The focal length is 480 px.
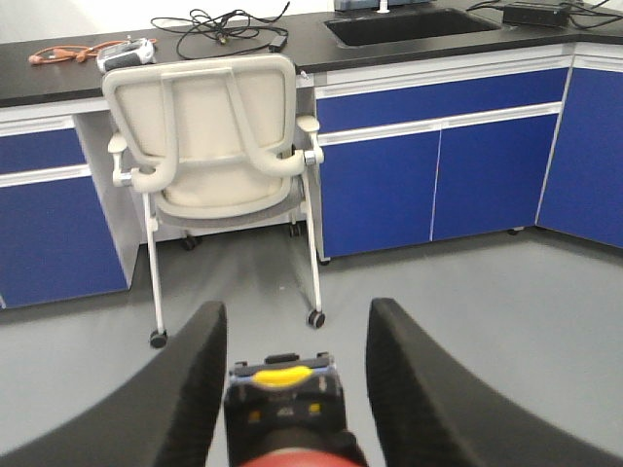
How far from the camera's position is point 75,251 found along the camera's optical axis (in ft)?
5.00

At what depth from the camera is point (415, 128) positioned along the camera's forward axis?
4.885 ft

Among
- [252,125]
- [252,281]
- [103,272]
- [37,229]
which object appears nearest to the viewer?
[252,125]

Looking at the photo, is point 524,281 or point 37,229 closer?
point 37,229

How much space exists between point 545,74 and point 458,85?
0.919 feet

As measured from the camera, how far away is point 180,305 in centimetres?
166.1

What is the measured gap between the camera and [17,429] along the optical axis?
1.28 metres

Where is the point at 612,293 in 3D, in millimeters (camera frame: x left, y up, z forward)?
(-1002, -257, 1554)

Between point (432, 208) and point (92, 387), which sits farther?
point (432, 208)

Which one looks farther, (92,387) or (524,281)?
(524,281)

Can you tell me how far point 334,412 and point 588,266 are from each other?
1864mm

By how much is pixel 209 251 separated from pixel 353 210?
2.114ft

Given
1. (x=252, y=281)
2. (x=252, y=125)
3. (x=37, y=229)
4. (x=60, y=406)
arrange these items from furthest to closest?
(x=252, y=281), (x=37, y=229), (x=60, y=406), (x=252, y=125)

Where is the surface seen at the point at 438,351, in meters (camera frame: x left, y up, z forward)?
(-0.026, -0.026, 0.092)

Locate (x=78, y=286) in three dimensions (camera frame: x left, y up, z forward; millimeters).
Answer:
(727, -242, 1595)

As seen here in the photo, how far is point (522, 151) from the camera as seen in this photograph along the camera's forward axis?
160.4cm

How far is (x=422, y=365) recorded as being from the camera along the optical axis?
0.08 metres

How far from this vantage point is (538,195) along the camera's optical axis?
5.632 feet

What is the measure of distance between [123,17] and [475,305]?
1.63 m

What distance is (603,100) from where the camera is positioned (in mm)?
1460

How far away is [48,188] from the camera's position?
1.40 metres

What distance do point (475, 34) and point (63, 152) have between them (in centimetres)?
124.6

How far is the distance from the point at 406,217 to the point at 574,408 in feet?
2.38
